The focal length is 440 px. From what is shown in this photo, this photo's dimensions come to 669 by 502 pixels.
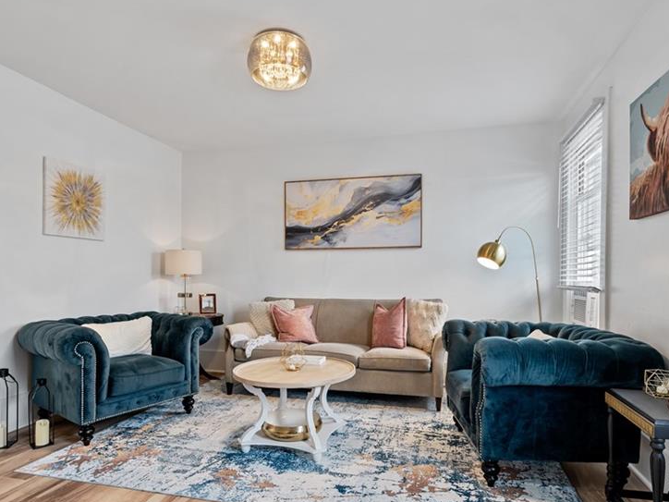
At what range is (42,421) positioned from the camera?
2.85 m

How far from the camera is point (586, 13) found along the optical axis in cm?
251

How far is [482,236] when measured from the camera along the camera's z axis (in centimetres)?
446

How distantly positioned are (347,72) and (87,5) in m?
1.63

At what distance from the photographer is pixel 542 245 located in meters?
4.30

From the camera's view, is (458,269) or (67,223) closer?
(67,223)

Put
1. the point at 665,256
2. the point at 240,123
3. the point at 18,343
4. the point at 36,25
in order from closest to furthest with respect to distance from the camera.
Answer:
1. the point at 665,256
2. the point at 36,25
3. the point at 18,343
4. the point at 240,123

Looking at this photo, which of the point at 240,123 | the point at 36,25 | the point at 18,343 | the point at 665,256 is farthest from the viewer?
the point at 240,123

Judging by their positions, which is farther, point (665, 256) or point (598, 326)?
point (598, 326)

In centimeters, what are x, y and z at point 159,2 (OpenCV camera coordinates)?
(-94, -132, 245)

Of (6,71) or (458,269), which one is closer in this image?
(6,71)

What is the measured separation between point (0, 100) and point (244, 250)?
8.41 feet

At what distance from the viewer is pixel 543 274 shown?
14.0 feet

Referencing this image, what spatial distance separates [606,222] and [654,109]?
83 cm

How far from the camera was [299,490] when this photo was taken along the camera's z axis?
7.37 feet

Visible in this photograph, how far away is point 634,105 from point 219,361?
4.44 meters

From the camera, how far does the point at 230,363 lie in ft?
13.5

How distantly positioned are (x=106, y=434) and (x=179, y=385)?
1.90 feet

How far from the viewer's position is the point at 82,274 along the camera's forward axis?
3822mm

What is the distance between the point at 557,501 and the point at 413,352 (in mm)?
1816

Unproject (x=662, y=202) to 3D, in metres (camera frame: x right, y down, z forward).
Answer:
(1.60, -0.23, 2.16)

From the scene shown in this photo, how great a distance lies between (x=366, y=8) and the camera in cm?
247

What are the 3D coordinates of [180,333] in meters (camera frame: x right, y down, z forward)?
(-1.25, 0.68, 3.58)
